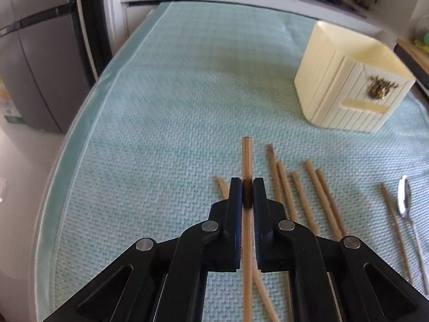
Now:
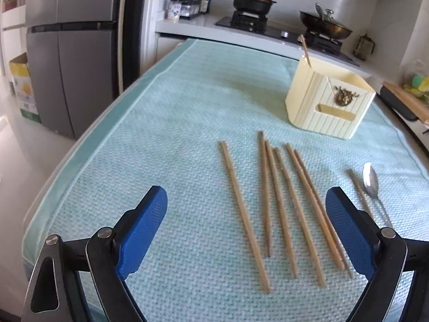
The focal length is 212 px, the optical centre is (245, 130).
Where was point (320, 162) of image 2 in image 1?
[348, 181]
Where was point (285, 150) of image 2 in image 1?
[305, 171]
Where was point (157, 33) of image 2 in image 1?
[124, 3]
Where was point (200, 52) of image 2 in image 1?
[175, 20]
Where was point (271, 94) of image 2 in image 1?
[273, 71]
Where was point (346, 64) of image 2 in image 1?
[353, 18]
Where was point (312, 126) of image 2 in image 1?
[335, 123]
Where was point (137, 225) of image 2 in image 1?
on the gripper
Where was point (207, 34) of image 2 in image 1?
out of view
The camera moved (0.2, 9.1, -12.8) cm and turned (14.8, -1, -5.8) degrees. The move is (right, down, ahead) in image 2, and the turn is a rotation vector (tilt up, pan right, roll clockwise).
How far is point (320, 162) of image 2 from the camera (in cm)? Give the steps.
Same point in image 1: (348, 181)
Lens distortion: too large to triangulate
Depth by eye ≈ 35.7 cm
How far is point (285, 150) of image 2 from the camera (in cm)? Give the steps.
Same point in image 1: (305, 171)
Lens distortion: small
Corrected for the turn = (305, 171) rotated by (-14.8, 1, 5.8) degrees = (307, 240)
Disparity in y = 240 − 150 = 90 px
Pixels from centre = 240 − 130 = 110 px
Depth = (focal length × move down − pixels from centre × move ahead) / disparity = (212 × 9.1 − 110 × (-12.8)) / 90 = (1929.2 − (-1408)) / 90 = 3337.2 / 90 = 37.1 cm
